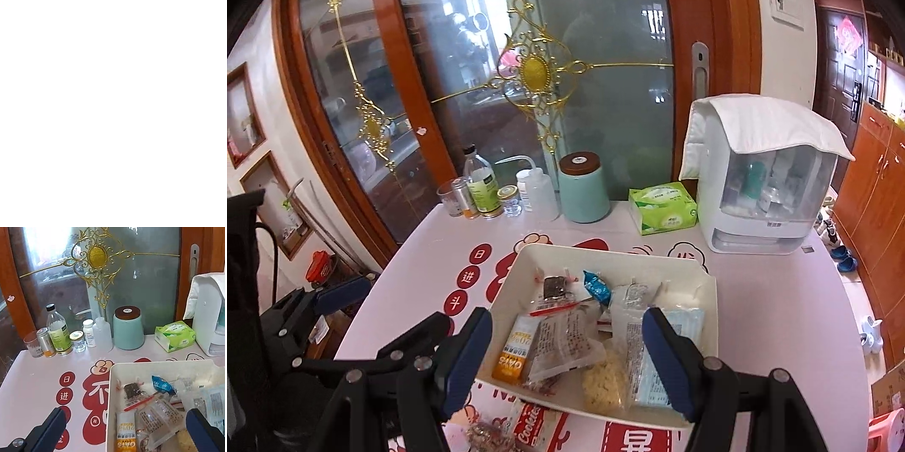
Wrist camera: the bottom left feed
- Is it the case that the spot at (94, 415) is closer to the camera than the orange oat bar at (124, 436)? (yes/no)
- no
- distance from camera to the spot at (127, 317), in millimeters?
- ~505 mm
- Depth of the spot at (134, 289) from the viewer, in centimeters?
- ~56.4 cm
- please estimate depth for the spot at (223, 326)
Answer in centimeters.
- ~42.4 cm
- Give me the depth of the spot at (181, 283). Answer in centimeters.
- ~53.2 cm
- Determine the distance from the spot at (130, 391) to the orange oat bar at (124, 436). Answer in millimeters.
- ~127 mm
